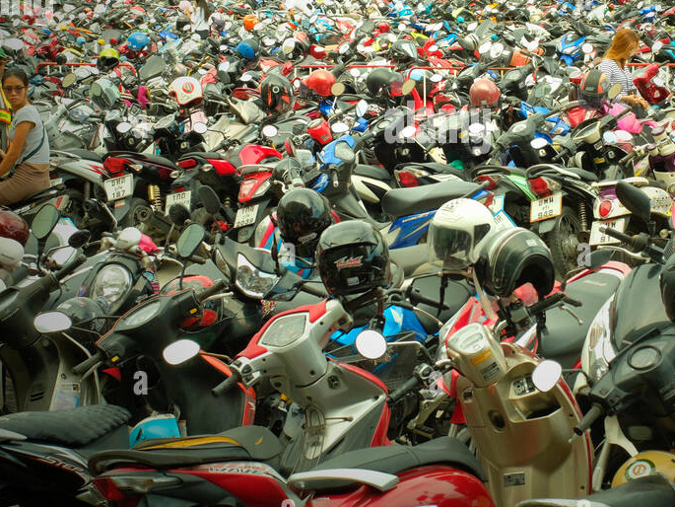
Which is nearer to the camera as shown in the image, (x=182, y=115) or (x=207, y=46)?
(x=182, y=115)

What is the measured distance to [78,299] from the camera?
171 inches

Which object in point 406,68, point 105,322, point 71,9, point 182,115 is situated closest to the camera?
point 105,322

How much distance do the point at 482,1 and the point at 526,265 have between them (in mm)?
20866

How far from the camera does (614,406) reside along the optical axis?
3090 millimetres

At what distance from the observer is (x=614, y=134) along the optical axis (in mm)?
6884

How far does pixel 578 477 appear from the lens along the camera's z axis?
3.33 metres

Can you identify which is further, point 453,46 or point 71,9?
point 71,9

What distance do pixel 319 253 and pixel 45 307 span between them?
1.24m

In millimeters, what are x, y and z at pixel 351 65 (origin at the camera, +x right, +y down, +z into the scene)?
(143, -1980, 11452)

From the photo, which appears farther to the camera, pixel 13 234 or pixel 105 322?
pixel 13 234

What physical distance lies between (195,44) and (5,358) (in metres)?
11.0

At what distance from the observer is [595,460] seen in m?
3.61

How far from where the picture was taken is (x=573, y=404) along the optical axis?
327 centimetres

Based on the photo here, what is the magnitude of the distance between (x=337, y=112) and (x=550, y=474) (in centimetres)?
568

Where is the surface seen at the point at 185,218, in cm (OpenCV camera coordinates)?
(-98, -23, 724)

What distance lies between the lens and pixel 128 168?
25.5ft

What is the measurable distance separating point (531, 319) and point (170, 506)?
4.27ft

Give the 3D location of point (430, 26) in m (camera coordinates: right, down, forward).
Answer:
(1.50, -3.69, 17.51)

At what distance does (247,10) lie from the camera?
75.8 feet

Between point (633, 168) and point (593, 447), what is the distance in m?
3.68

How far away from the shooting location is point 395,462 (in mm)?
3079

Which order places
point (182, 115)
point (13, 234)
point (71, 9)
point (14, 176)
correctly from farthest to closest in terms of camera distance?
1. point (71, 9)
2. point (182, 115)
3. point (14, 176)
4. point (13, 234)
